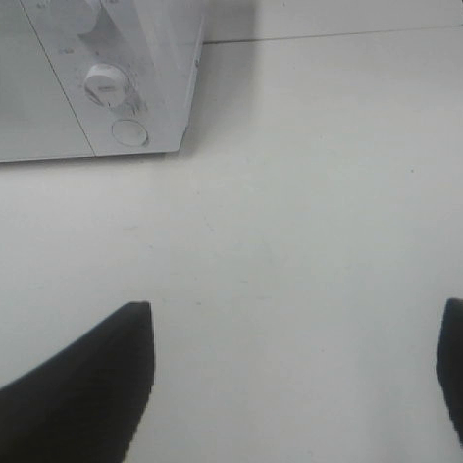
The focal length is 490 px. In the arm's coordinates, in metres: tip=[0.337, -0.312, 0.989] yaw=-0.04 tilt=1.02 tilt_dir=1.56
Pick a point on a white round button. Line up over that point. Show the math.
White round button: at (76, 11)
Spot straight below the gripper: below the picture
Error right in the picture ≈ -0.174 m
Error up in the picture ≈ 0.316 m
Picture right, in the arm's axes = (cos(yaw), sin(yaw)) = (cos(-0.04), sin(-0.04)) = (0.999, -0.040)
Picture up, in the arm's axes = (-sin(yaw), cos(yaw)) = (0.040, 0.999)
Move = error right * picture right + error up * picture up = -0.174 * (0.999, -0.040) + 0.316 * (0.040, 0.999) = (-0.161, 0.323) m
Target = tip + move = (0.337, -0.312) + (-0.161, 0.323) = (0.176, 0.011) m
Distance to move = sqrt((-0.161)^2 + 0.323^2) = 0.361 m
Lined up before moving (within 0.02 m)? 0.361 >= 0.02, so no
